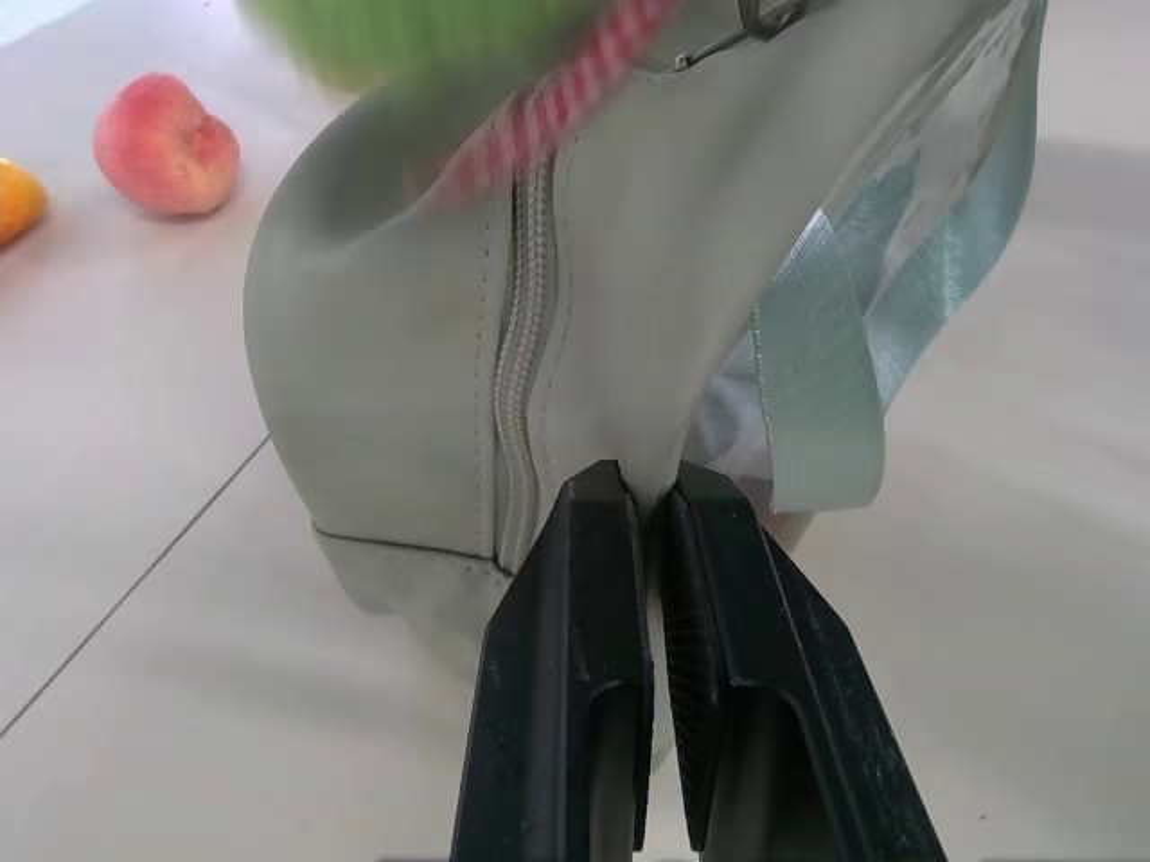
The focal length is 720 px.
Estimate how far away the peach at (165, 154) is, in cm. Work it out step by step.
Actual span ≈ 5.5 cm
Opposite edges: (125, 196), (207, 111)
Span in pixels = √((207 - 125)² + (196 - 111)²) = 118 px
Depth = focal length × actual span / span in pixels = 720 × 5.5 / 118 = 33.6 cm
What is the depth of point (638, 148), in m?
0.09
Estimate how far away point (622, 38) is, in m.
0.09
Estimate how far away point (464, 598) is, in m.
0.15
